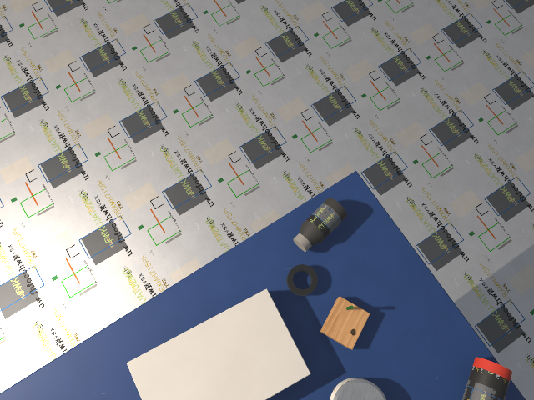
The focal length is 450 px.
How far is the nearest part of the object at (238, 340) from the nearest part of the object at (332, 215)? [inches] 4in
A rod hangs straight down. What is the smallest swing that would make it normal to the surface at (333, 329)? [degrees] 0°
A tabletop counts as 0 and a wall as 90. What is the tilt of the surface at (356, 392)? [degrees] 0°
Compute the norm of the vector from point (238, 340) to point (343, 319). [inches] 7in
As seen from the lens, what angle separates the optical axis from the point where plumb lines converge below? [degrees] 17°
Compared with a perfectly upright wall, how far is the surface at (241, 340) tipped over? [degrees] 90°
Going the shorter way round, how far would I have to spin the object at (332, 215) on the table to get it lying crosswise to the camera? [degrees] 45°
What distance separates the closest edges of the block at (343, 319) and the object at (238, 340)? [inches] 2in
